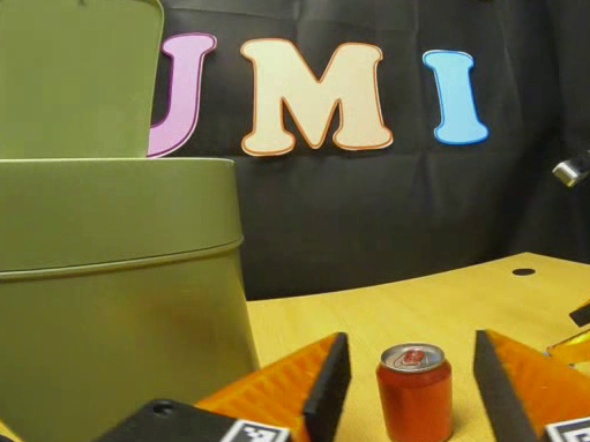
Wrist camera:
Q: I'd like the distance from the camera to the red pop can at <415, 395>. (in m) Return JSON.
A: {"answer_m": 0.214}
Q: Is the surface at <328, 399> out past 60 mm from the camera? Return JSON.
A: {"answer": true}
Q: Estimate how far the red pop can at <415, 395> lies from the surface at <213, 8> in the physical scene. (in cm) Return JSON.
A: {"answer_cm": 84.1}
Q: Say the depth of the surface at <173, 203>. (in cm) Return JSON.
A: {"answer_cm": 14.6}
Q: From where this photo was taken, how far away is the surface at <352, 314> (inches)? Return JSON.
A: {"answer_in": 24.3}
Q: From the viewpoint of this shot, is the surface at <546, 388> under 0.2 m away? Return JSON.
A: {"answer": true}
